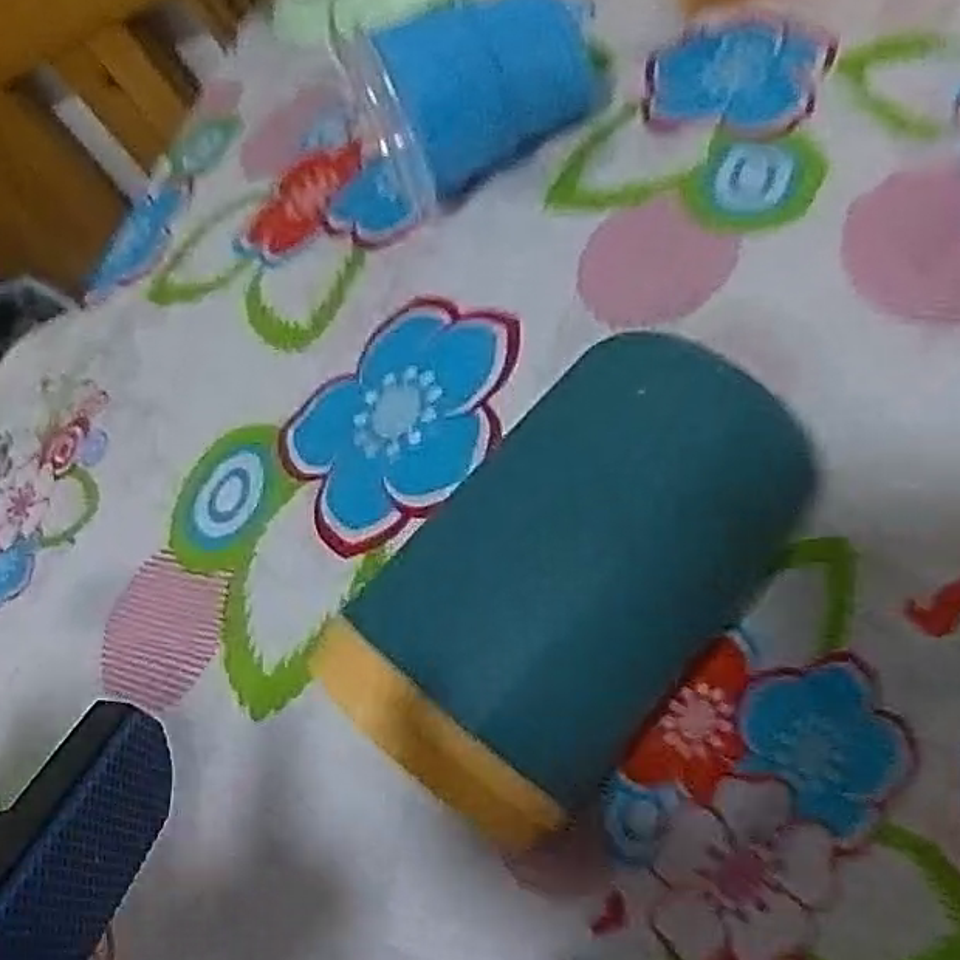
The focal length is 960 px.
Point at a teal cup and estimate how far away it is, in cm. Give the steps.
Position in the image: (592, 572)
Endpoints: (404, 772), (759, 385)
Apparent size = sqrt((759 - 404)**2 + (772 - 385)**2) = 525 px
Real size ~ 10.9 cm
Depth = focal length * real size / apparent size = 960 * 10.9 / 525 = 19.9 cm
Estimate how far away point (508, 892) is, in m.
0.20
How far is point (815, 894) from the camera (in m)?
0.18
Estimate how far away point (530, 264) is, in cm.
31.9
